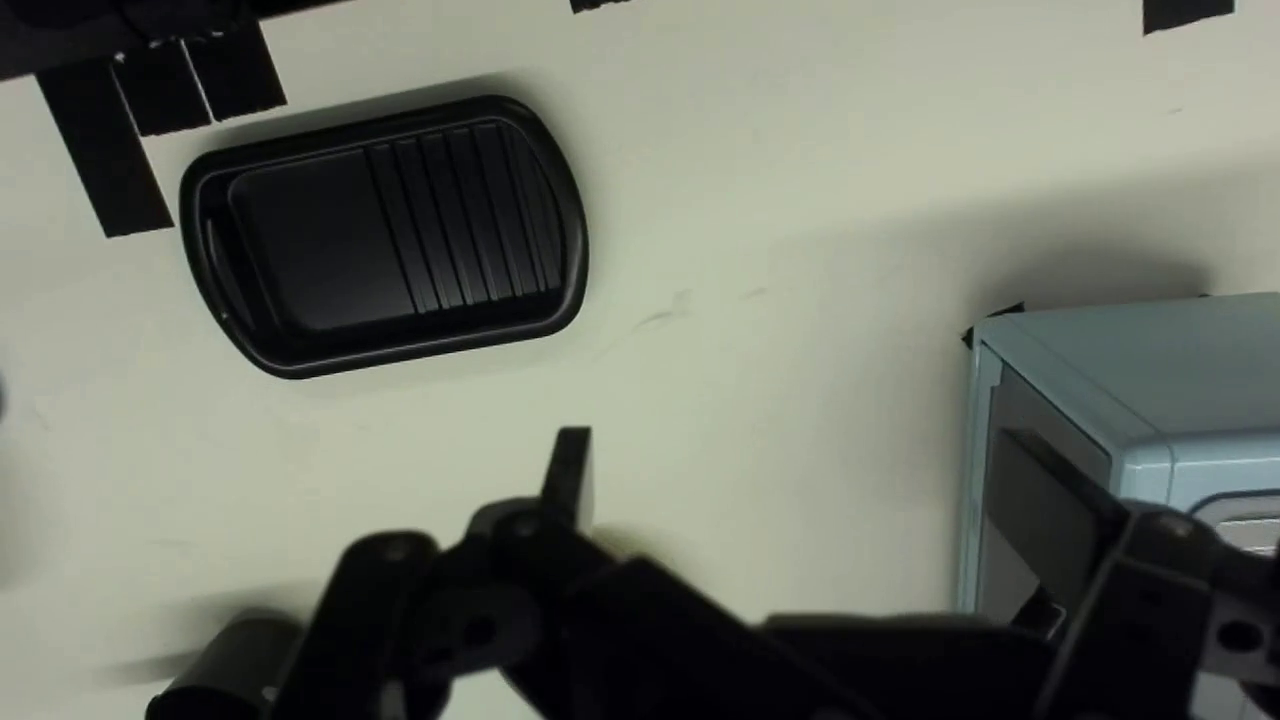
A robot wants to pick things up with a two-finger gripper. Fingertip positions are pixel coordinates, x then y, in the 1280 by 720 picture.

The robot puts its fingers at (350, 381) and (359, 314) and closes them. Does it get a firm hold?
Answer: Yes

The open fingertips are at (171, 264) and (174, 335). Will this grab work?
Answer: No

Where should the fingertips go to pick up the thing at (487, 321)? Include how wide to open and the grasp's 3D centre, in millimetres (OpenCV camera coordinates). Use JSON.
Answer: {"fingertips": [[288, 120], [348, 254]], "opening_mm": 89, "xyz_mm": [-211, -113, 478]}

